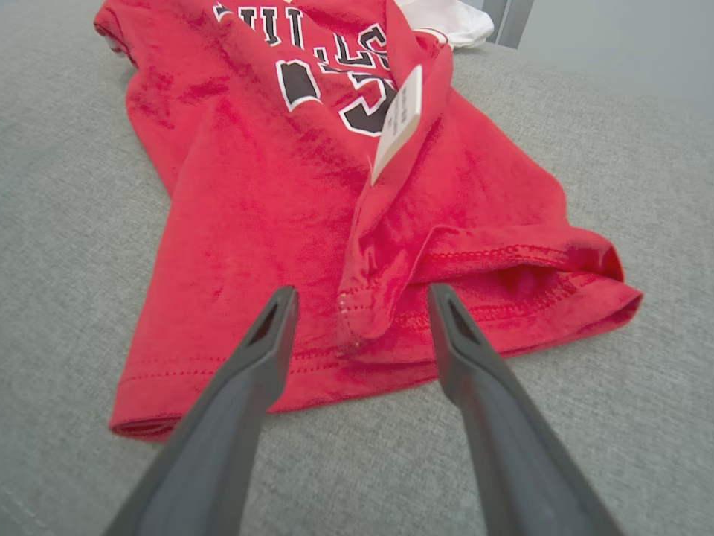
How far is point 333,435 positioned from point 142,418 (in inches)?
2.27

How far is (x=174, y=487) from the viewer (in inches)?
2.21

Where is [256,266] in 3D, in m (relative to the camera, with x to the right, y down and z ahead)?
(-0.039, 0.000, 0.143)

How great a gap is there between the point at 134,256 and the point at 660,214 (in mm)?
251

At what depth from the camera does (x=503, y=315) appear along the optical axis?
0.445 ft

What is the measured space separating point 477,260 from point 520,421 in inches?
2.69

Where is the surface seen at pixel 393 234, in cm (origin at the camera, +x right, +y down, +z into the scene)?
(1.4, -1.2, 13.6)

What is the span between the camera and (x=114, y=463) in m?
0.113

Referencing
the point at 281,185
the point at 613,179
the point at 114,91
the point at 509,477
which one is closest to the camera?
the point at 509,477

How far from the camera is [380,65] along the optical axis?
0.254 meters

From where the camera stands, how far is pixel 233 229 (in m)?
0.149

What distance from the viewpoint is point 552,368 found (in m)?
0.133

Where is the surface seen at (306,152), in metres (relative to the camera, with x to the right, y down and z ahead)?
(-0.025, -0.055, 0.176)

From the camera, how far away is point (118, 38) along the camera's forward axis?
208 millimetres

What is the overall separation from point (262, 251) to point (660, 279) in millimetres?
169

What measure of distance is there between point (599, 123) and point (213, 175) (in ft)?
0.784

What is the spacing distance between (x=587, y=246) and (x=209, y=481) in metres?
0.131

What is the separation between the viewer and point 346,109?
206 mm

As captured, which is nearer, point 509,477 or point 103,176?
point 509,477

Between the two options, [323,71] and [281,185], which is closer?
[281,185]

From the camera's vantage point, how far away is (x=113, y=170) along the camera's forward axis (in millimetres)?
185

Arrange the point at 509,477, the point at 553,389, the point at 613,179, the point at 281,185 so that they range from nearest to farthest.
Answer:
the point at 509,477
the point at 553,389
the point at 281,185
the point at 613,179

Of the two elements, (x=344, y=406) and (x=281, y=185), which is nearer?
(x=344, y=406)
